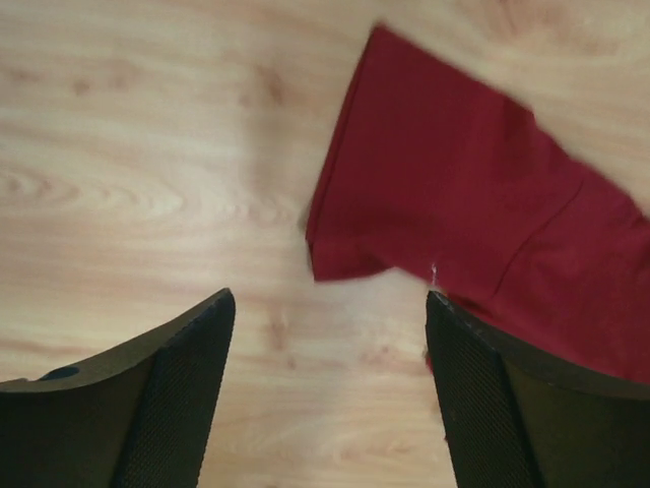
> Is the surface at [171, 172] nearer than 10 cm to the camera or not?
No
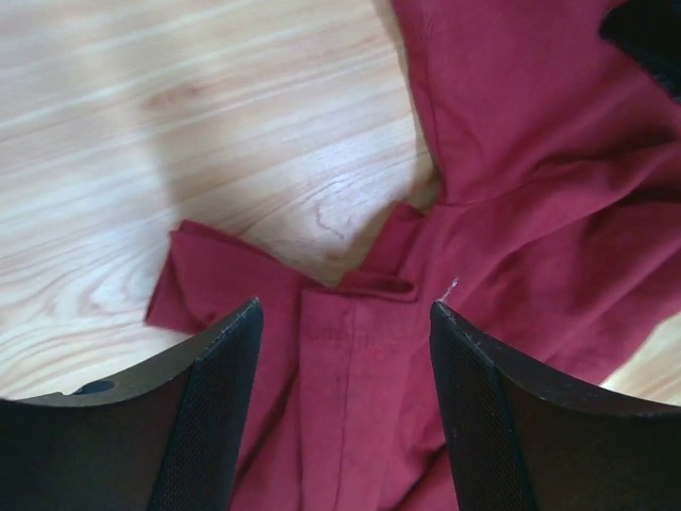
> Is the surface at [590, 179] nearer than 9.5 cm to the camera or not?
No
